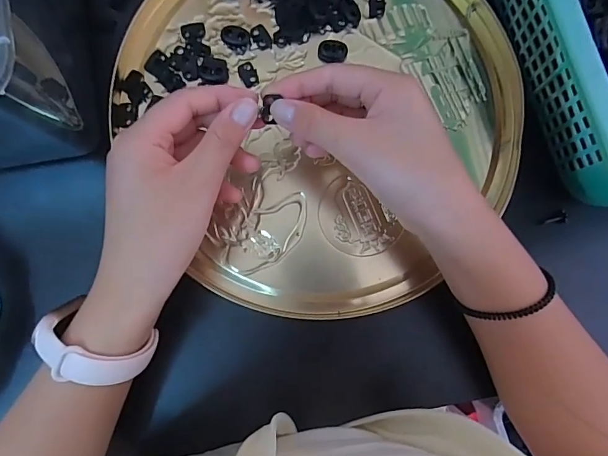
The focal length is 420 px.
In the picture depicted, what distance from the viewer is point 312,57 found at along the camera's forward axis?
1.064 feet

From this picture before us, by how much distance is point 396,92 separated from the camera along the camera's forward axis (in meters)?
0.224

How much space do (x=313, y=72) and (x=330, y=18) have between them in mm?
112

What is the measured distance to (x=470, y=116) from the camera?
14.81 inches

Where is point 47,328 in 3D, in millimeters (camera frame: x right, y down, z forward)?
(-136, 53, 224)

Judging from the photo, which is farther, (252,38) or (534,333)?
(252,38)

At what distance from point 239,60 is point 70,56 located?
122mm

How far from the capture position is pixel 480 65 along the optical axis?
0.338 meters

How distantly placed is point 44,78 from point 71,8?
5.9 cm

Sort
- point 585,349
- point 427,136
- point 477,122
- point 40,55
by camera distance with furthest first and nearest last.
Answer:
1. point 477,122
2. point 40,55
3. point 585,349
4. point 427,136

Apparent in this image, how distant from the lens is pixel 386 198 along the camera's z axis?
0.231m

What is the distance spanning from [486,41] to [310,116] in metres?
0.188

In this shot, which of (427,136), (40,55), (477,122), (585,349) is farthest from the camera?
(477,122)

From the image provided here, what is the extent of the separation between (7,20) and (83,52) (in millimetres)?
152

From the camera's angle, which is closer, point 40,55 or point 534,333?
point 534,333

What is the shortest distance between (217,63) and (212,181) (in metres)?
0.131

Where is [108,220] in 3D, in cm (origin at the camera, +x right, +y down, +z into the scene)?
(-10.6, -0.4, 22.8)

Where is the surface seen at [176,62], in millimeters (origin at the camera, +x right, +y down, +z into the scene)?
(-96, -125, 320)

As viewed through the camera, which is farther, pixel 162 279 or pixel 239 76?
pixel 239 76

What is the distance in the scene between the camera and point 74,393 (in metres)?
0.246

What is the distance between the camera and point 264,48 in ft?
1.064

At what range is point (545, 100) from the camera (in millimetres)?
296

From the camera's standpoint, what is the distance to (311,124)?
0.234 metres
